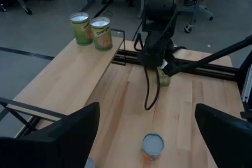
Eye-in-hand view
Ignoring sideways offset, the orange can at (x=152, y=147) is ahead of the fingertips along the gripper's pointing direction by 24.6cm.
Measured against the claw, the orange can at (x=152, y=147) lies right.
